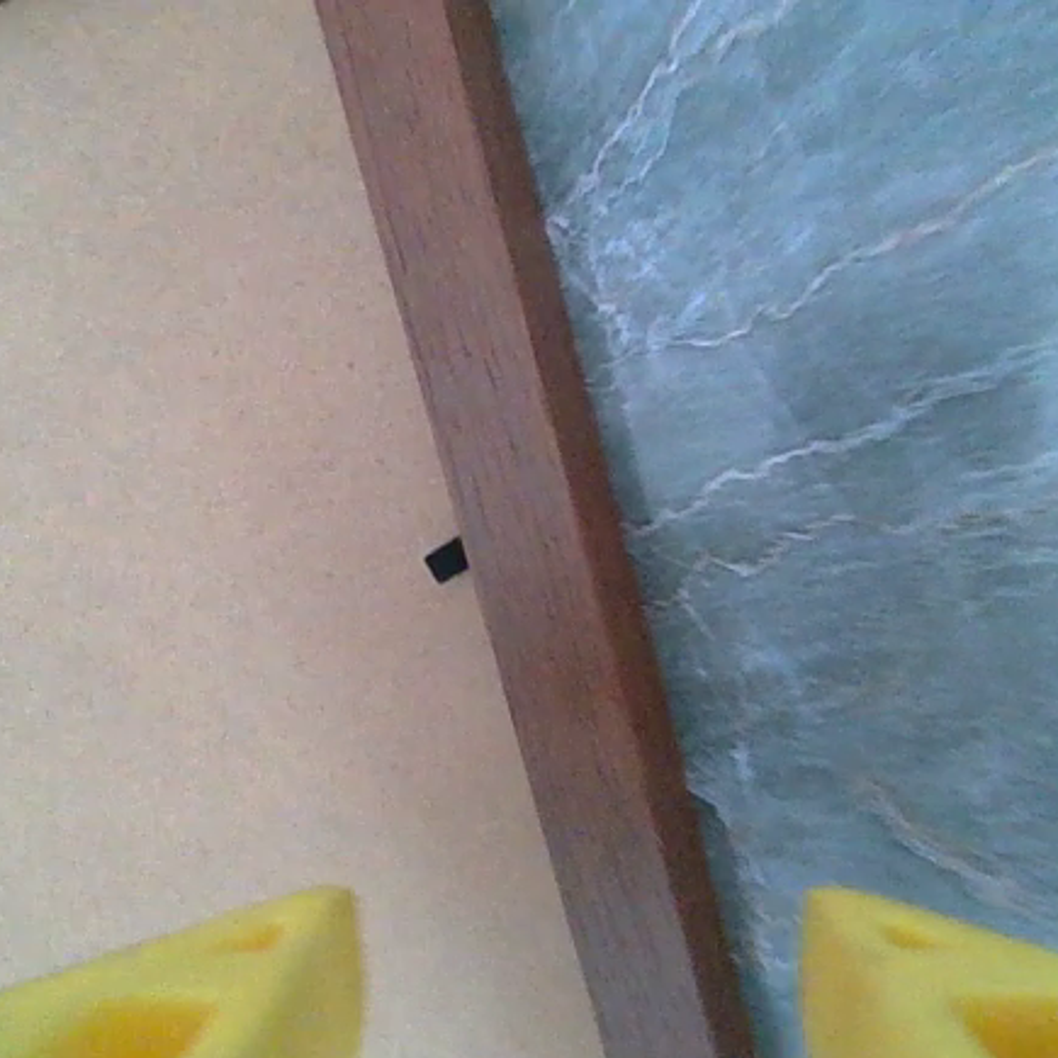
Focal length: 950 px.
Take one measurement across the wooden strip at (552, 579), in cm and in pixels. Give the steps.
Physical span: about 1.9 cm
Endpoints: (481, 599), (629, 559)
Span in pixels = sqrt((629 - 481)^2 + (599 - 559)^2) = 153 px
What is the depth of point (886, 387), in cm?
11.0
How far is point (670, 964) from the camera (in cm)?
12.1
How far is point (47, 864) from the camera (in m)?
0.166
